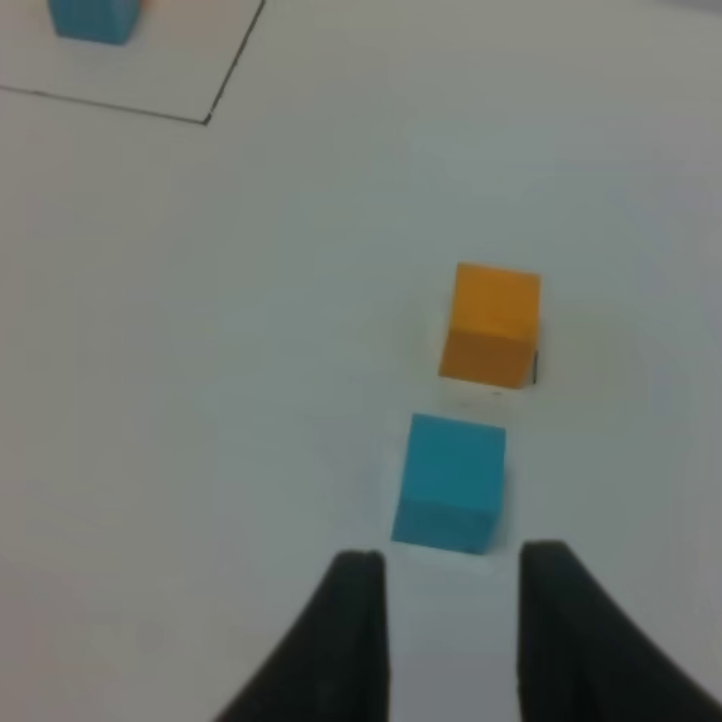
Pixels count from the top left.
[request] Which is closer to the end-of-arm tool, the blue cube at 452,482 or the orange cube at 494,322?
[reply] The blue cube
